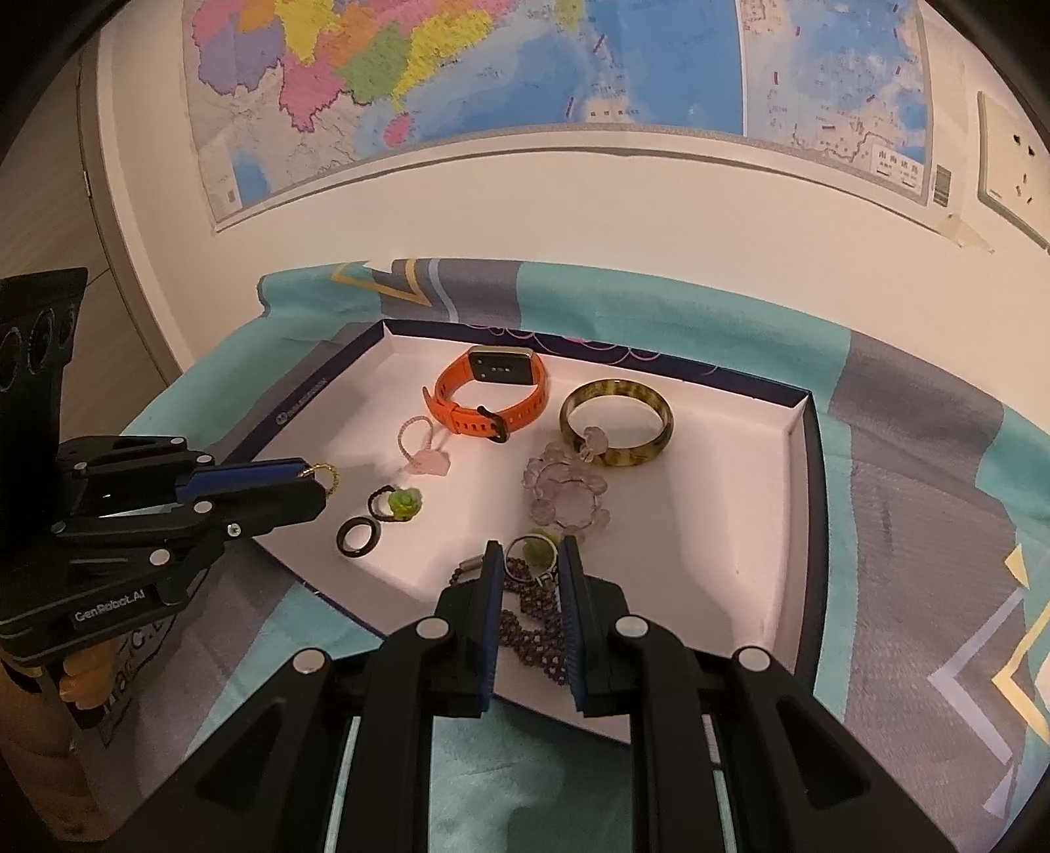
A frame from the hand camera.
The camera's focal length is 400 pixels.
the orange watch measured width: 68 mm
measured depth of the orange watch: 240 mm
